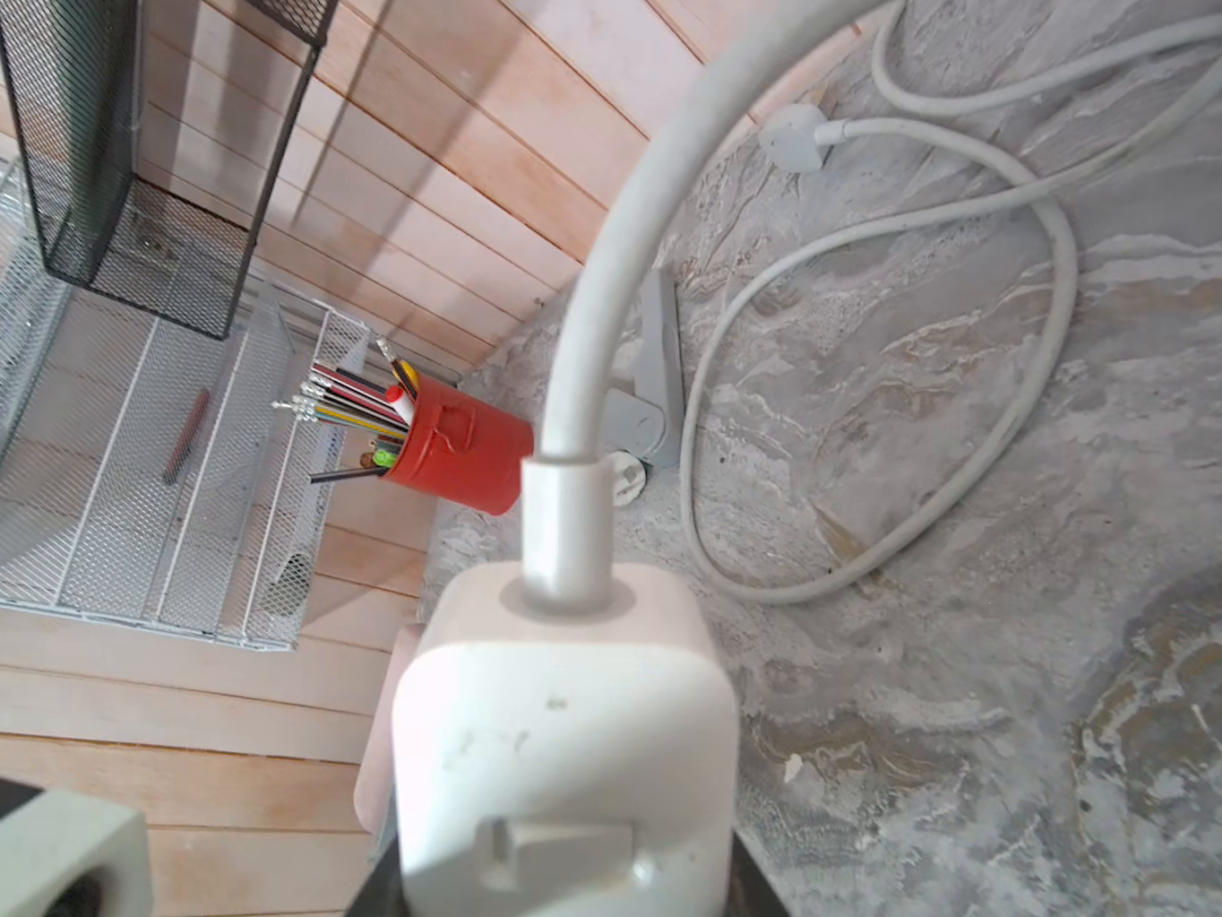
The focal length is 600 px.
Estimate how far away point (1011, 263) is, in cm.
24.8
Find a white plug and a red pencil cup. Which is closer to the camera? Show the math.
White plug: pixel (791, 148), depth ≈ 34.6 cm
Red pencil cup: pixel (469, 443), depth ≈ 51.4 cm
Compare the depths: 34.6 < 51.4
Closer to the camera: white plug
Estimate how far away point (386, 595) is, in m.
0.728
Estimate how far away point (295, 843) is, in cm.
63.0
